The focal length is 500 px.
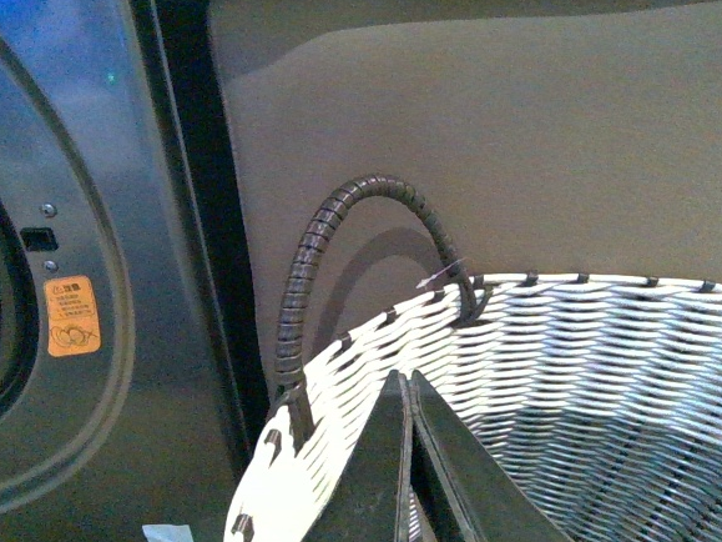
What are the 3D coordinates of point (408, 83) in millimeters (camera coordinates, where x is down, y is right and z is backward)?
(-100, 25, -265)

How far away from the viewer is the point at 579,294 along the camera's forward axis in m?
0.32

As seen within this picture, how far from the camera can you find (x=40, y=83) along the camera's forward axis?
24.1 centimetres

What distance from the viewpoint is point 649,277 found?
0.32 meters

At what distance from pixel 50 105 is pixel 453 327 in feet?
0.83

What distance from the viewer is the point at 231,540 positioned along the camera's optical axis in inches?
6.40

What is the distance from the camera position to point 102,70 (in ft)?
0.78

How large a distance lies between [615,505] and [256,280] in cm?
32.8

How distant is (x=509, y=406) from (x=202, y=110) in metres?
0.28

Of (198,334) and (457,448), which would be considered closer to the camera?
(457,448)

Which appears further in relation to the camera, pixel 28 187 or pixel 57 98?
pixel 28 187

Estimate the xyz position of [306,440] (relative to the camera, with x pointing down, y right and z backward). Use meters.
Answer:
(0.078, -0.025, -0.229)

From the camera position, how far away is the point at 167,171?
271mm

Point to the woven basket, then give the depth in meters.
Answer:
(577, 321), 0.326 meters

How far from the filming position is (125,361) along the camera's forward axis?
33.0 centimetres

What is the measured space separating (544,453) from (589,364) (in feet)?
0.29

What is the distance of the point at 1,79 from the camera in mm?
240

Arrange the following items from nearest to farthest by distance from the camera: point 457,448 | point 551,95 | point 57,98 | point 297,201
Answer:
1. point 457,448
2. point 57,98
3. point 551,95
4. point 297,201
